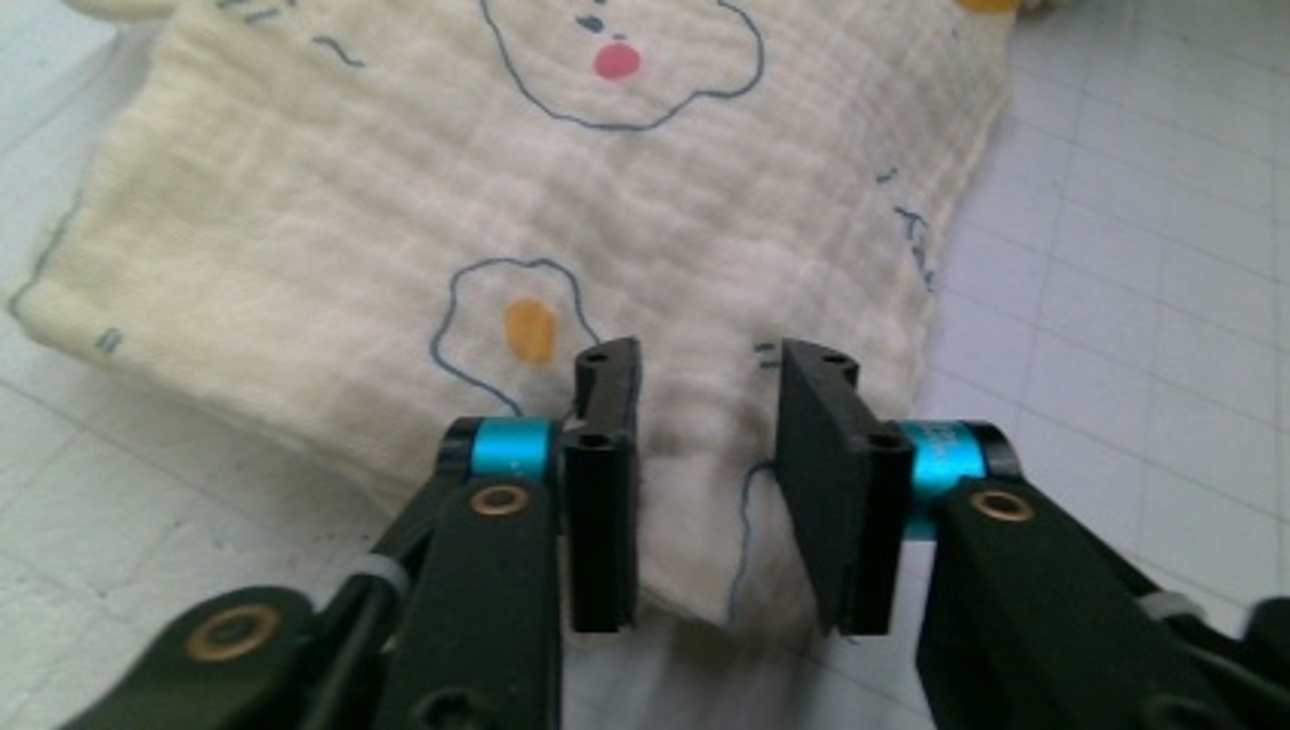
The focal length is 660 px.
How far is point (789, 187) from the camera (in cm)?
12.2
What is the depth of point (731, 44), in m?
0.138
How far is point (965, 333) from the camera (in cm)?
13.5
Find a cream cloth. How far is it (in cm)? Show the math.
Location: (457, 199)
Endpoints: (156, 49), (925, 338)
Size in the image = sqrt((925 - 156)^2 + (338 - 49)^2) = 822 px
Actual size: about 13.7 cm
Distance = focal length * actual size / size in the image = 660 * 13.7 / 822 = 11.0 cm
